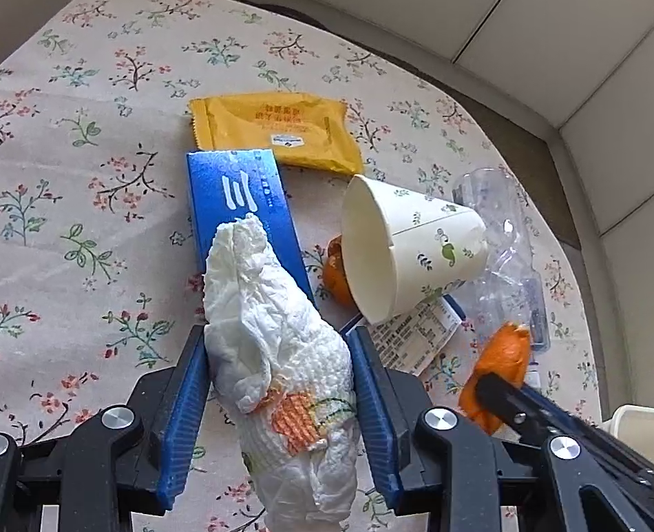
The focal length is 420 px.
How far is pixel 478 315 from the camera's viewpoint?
0.980 ft

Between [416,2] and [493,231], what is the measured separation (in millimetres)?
755

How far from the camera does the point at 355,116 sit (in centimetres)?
35.8

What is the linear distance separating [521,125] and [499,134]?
148 mm

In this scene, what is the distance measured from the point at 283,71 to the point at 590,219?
931mm

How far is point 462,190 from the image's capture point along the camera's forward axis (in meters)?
0.332

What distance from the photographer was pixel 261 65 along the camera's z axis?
33.8 cm

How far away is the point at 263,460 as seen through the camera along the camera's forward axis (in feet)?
0.327

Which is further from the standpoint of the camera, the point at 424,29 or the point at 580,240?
the point at 580,240

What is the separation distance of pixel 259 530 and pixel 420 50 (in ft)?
3.378

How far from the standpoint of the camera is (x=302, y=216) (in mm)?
293

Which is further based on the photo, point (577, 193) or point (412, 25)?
point (577, 193)

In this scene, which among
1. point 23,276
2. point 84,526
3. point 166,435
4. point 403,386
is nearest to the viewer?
point 84,526

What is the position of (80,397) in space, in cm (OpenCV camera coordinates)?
(-12.3, 7.0, 18.2)

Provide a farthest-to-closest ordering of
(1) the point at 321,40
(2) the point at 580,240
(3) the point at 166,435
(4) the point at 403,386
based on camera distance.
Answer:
(2) the point at 580,240
(1) the point at 321,40
(4) the point at 403,386
(3) the point at 166,435

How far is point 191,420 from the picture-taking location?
8.7 centimetres

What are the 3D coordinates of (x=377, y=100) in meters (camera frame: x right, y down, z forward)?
(0.051, -0.158, 0.386)

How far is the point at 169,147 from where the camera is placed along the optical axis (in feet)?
0.871

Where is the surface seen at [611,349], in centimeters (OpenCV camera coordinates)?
(64.4, 19.7, 78.7)

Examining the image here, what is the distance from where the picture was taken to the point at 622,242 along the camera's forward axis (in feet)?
2.624

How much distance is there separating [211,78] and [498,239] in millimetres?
259

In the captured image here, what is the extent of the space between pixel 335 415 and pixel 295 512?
0.093 feet

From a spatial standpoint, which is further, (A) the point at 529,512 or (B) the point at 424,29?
(B) the point at 424,29
